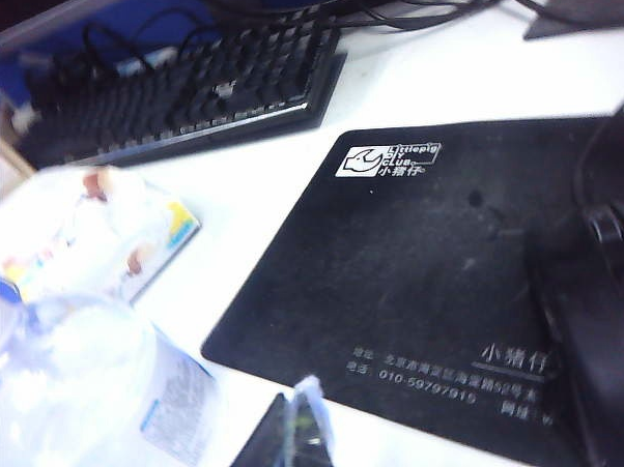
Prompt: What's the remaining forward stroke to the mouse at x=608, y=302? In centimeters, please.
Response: 6.7 cm.

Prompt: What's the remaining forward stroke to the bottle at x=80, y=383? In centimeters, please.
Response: 5.1 cm.

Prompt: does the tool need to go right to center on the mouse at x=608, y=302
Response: Yes.

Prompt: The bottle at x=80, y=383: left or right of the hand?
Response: Left.

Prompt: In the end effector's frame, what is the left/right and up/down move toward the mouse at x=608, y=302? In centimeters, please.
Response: Right 10.5 cm, down 3.2 cm.

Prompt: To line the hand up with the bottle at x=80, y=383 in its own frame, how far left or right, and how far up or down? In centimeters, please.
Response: Left 8.5 cm, down 6.0 cm.

